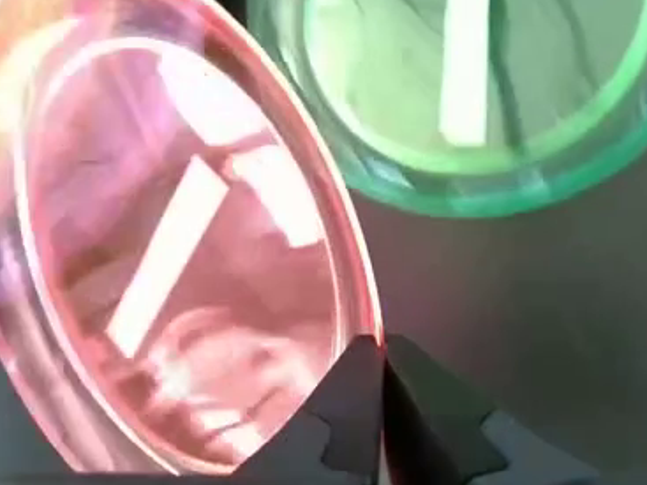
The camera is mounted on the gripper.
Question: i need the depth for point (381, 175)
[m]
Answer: 0.201m.

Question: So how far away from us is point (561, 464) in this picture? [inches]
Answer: 2.3in.

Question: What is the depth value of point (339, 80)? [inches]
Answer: 8.5in.

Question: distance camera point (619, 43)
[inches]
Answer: 7.4in.

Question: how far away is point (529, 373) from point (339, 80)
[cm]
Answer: 12.5cm.

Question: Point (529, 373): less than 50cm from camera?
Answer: Yes.

